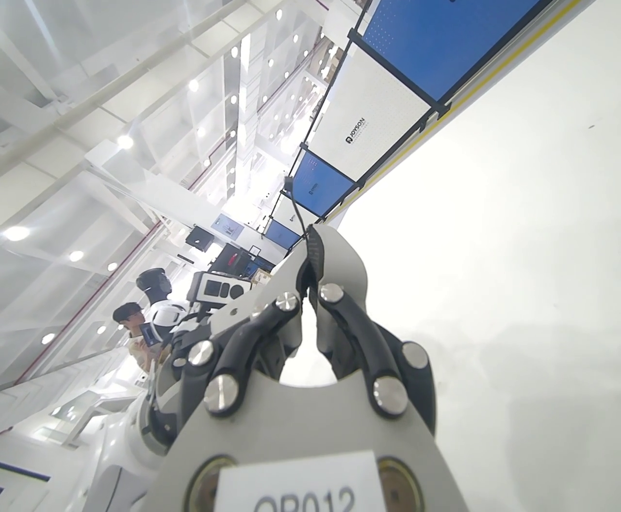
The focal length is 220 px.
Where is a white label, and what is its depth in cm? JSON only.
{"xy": [296, 485], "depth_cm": 4.5}
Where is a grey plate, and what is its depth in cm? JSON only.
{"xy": [301, 431], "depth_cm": 5.4}
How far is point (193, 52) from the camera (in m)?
3.543
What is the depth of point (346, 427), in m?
0.054
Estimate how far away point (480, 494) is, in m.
0.119
